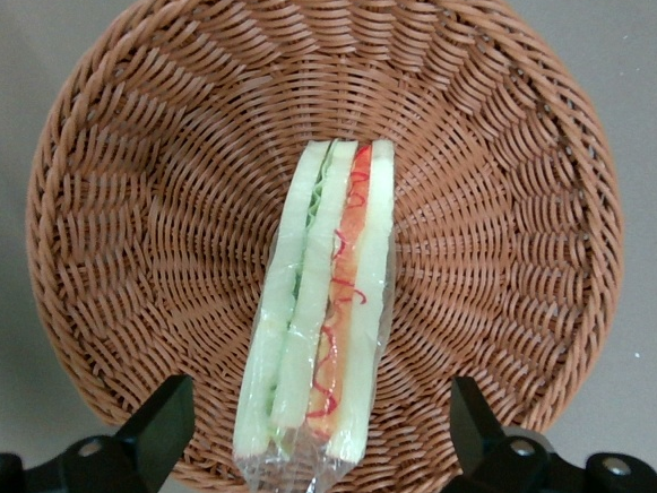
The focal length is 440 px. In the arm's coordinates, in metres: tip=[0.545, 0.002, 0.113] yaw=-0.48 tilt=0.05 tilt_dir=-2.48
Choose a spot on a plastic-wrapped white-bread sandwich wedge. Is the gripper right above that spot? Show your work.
Plastic-wrapped white-bread sandwich wedge: pixel (322, 318)
Where the gripper would land: (325, 382)
Error right in the picture ≈ -0.002 m
Error up in the picture ≈ 0.021 m
Picture right, in the arm's axes = (cos(yaw), sin(yaw)) = (cos(-0.48), sin(-0.48)) = (0.887, -0.462)
Picture up, in the arm's axes = (-sin(yaw), cos(yaw)) = (0.462, 0.887)
Move = error right * picture right + error up * picture up = -0.002 * (0.887, -0.462) + 0.021 * (0.462, 0.887) = (0.008, 0.020) m
Target = tip + move = (0.545, 0.002) + (0.008, 0.020) = (0.553, 0.022) m
Distance to move = sqrt(0.008^2 + 0.020^2) = 0.022 m
Lined up (within 0.02 m)? 0.022 >= 0.02, so no
